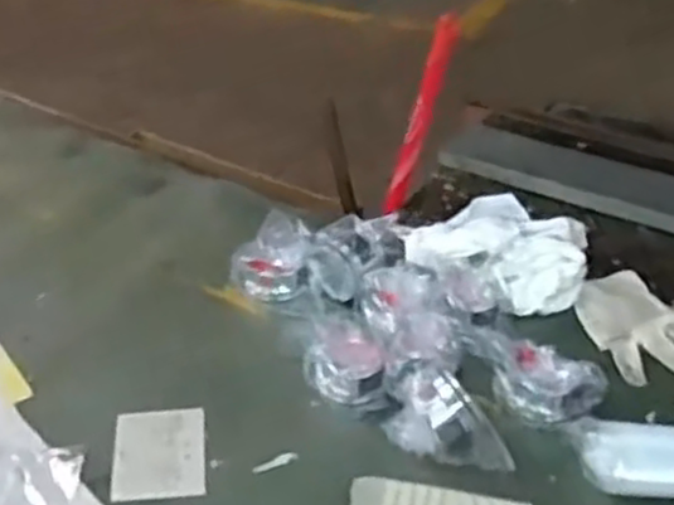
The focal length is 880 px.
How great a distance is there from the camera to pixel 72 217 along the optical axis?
1113 mm

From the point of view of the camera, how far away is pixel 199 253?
1076 mm

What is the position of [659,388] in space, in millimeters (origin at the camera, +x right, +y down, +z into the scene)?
(312, 131, 887)

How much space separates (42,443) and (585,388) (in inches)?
19.96

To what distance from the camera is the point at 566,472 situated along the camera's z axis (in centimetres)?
81.1

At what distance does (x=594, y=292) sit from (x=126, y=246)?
1.785ft

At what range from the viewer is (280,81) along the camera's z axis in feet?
7.975

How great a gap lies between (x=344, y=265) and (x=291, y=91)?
1.542 meters

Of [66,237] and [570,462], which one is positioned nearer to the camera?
[570,462]

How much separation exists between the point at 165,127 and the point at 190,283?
1.545 m

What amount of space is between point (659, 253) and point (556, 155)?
18.9cm

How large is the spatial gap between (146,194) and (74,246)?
12.8cm

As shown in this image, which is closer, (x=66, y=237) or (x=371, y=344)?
(x=371, y=344)

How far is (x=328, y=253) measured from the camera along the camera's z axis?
97.8 centimetres

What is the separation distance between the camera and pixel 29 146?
4.079 ft

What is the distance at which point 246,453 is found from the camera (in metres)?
0.828

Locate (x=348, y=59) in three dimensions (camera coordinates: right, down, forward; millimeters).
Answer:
(31, -525, 2380)

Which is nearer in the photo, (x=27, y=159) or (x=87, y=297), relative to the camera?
(x=87, y=297)

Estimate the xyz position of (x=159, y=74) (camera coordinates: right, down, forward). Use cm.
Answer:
(-50.2, -50.2, 244.4)

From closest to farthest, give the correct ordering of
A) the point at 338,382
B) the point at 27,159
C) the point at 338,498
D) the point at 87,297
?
the point at 338,498 < the point at 338,382 < the point at 87,297 < the point at 27,159

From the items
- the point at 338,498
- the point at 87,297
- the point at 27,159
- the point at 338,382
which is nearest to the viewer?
the point at 338,498

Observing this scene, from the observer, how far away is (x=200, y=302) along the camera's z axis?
1.007 meters

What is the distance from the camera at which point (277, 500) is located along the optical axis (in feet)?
2.594
